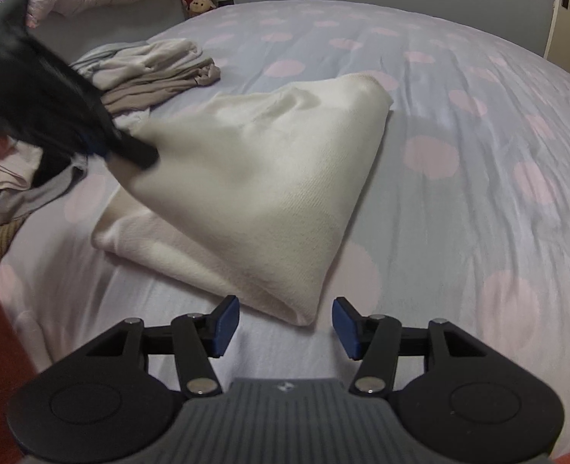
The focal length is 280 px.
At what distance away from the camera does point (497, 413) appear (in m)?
0.037

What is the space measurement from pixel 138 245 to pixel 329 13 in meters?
0.858

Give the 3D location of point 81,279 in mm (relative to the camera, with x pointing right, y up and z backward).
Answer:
(-189, -44, -212)

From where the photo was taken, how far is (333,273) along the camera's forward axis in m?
0.195

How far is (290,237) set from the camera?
0.164 meters

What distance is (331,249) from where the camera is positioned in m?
0.179

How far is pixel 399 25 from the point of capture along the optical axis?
1.986ft

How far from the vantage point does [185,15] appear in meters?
1.603

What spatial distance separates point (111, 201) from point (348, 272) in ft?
0.680

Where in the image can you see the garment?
(254, 191)

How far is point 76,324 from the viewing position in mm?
187

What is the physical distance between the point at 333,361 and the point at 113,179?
29.6 cm

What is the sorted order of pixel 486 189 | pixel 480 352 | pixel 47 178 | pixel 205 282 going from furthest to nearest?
1. pixel 47 178
2. pixel 486 189
3. pixel 205 282
4. pixel 480 352

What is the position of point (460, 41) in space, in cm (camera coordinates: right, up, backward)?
(49.0, 53.4, -54.8)

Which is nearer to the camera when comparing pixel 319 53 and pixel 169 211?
pixel 169 211

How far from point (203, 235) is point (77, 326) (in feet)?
0.505

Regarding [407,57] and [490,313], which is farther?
[407,57]

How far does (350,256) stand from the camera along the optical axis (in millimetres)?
201
